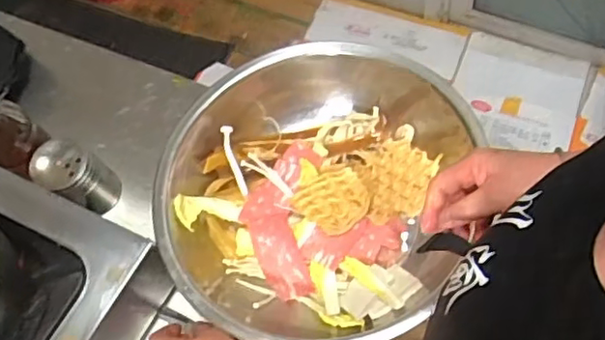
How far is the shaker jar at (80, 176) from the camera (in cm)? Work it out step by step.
Edge pixels: (33, 153), (120, 197)
Physical span: about 11.7 cm
Apparent span = sqrt((120 - 33)^2 + (197 - 153)^2) = 97 px
Focal length: about 630 px
Distance = focal length * physical span / apparent span = 630 * 11.7 / 97 = 76.0 cm
